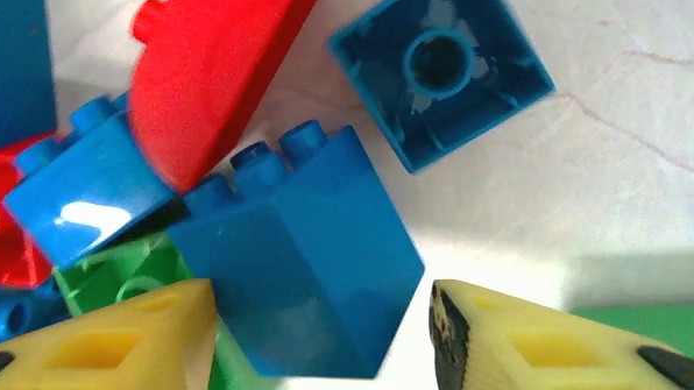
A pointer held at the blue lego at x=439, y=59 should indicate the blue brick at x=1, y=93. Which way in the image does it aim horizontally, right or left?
left
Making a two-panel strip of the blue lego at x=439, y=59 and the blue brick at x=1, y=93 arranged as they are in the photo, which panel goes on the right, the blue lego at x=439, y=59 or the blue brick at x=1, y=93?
the blue lego
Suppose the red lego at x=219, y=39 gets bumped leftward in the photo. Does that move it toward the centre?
no
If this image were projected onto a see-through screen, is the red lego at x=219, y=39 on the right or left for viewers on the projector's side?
left
